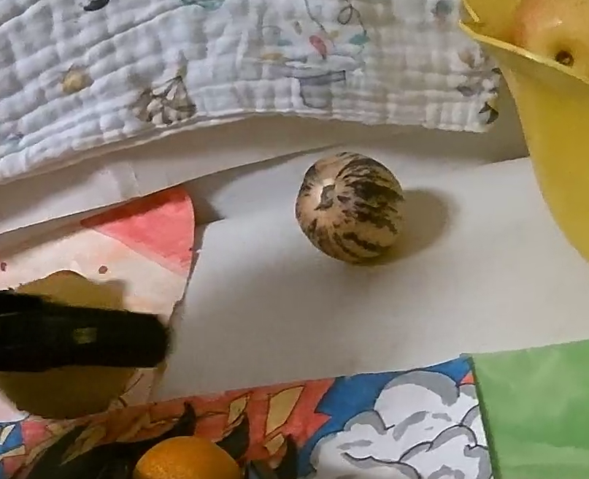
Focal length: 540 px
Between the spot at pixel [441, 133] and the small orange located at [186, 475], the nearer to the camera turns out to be the small orange located at [186, 475].
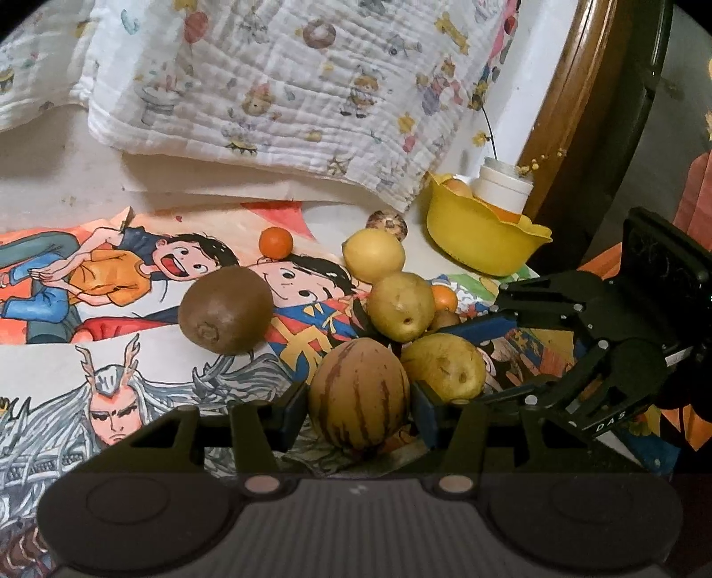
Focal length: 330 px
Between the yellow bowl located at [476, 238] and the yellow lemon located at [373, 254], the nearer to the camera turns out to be the yellow lemon.
